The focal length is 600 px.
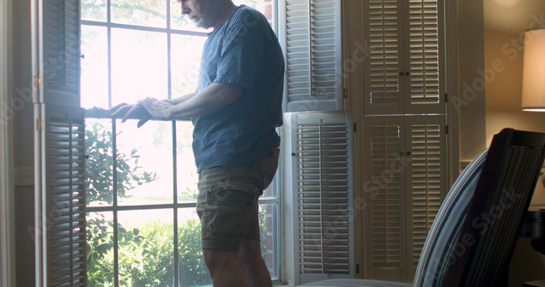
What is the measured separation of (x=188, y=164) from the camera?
268cm

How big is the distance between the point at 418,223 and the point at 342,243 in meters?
0.37

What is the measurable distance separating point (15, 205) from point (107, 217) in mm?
397

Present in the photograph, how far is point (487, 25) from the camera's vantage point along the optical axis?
3099 mm

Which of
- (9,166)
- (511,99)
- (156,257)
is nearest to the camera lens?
(9,166)

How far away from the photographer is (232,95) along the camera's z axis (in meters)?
2.13

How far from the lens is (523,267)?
3.22m

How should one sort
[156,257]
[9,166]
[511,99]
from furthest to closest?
[511,99] → [156,257] → [9,166]

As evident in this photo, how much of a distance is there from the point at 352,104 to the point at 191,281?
1071 mm

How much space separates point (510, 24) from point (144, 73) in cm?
193

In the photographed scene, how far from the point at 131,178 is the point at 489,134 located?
1799 mm

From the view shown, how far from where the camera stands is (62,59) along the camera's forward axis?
212 centimetres

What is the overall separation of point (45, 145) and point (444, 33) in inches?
72.8

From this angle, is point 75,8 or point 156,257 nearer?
point 75,8

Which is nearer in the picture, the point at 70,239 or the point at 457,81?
the point at 70,239

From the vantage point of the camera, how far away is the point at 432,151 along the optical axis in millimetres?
2809

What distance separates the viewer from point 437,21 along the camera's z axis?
112 inches

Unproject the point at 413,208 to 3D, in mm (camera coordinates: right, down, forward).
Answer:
(646, 300, 2770)

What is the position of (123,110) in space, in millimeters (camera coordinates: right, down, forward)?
(-587, -128, 2373)

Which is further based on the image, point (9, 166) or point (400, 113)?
point (400, 113)

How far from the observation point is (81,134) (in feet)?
7.29

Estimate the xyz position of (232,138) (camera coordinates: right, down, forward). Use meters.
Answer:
(-0.14, -0.02, 2.16)

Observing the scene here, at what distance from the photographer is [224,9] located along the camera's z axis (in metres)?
2.33
